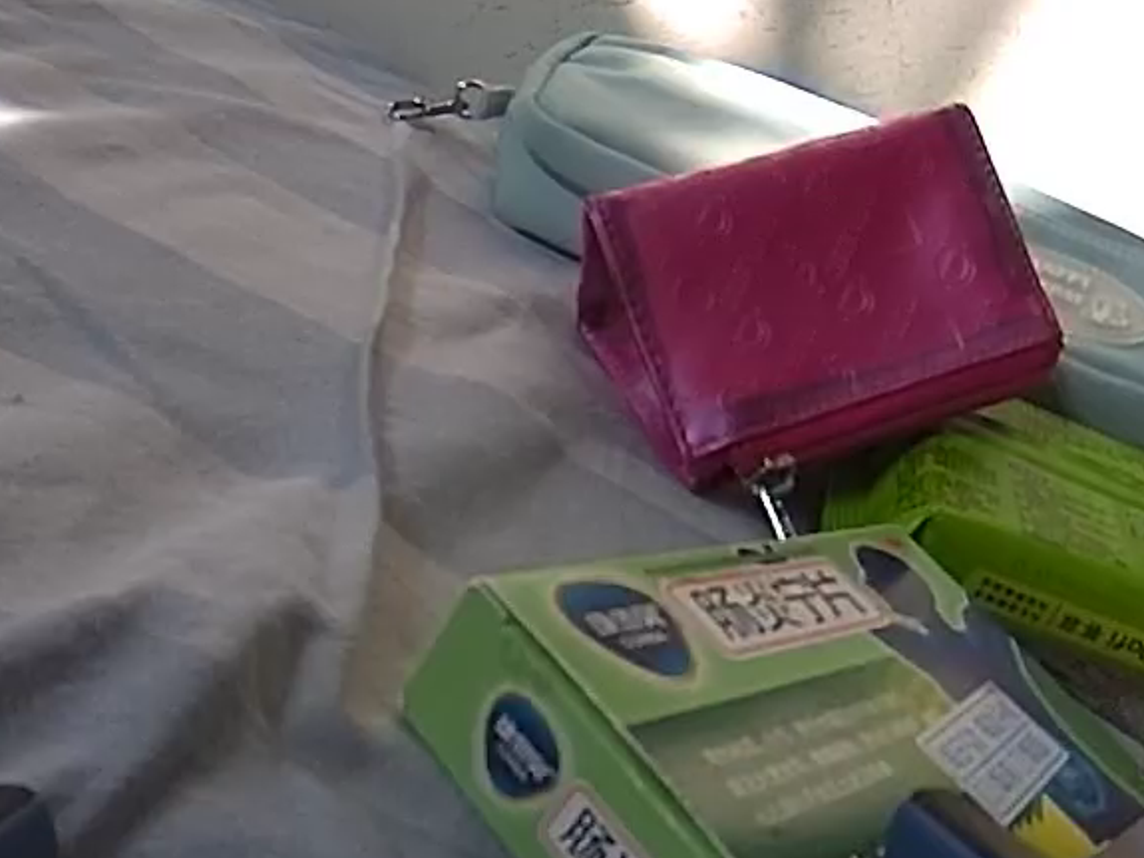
Input: From the camera's view, the pale blue pouch located at (603,114) is not on which side of the magenta wallet located at (836,293): left or right?
Output: Right
Input: If you had to point to where the magenta wallet located at (836,293) is, would you point right or left of centre?
Output: Right
Input: To make the green packet located at (1091,544)'s bounding box enclose the pale blue pouch located at (603,114) as well, do you extend it on the left or right side?
Output: Left
